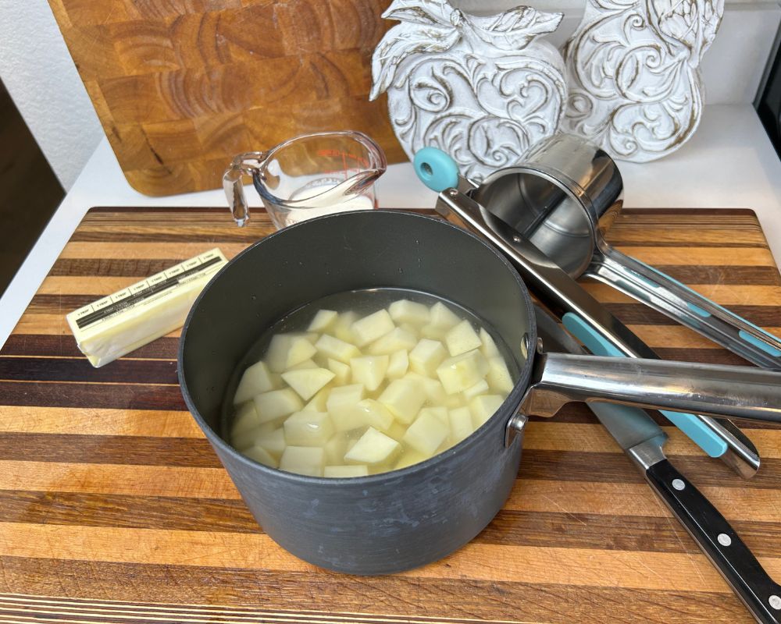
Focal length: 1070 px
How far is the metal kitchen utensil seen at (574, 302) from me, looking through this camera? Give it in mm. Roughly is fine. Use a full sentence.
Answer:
Relative to the camera, the metal kitchen utensil seen at (574, 302) sits at a depth of 644 mm.
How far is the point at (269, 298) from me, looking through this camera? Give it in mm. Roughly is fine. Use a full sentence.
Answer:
The point at (269, 298) lies at roughly 650 mm from the camera.
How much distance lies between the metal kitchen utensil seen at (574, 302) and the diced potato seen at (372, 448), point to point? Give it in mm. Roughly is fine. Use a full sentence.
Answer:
The vector from the metal kitchen utensil seen at (574, 302) to the diced potato seen at (372, 448) has a length of 160 mm.
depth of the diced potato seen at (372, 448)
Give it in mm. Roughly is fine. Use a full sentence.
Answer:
The camera depth at the diced potato seen at (372, 448) is 573 mm.
